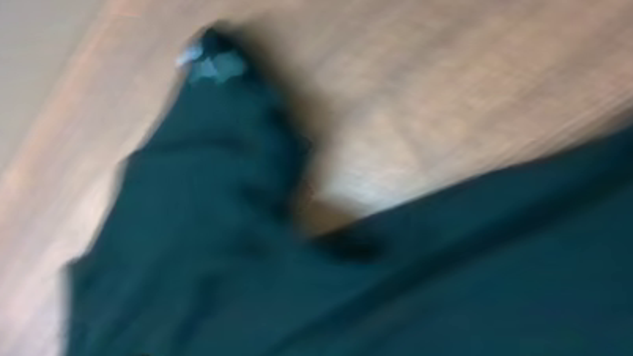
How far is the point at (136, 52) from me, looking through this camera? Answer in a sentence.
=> It's 47.7 centimeters away.
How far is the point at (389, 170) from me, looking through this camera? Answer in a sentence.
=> It's 30.7 centimeters away.
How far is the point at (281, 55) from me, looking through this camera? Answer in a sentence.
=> It's 36.5 centimeters away.
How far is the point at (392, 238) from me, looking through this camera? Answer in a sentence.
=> It's 30.4 centimeters away.
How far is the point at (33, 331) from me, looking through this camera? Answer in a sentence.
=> It's 59.3 centimeters away.
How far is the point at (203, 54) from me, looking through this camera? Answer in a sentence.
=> It's 39.8 centimeters away.
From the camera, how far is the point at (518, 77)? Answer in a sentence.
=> It's about 26.1 centimeters away.
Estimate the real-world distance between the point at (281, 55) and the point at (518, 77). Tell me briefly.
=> Around 16.9 centimeters, point to point.
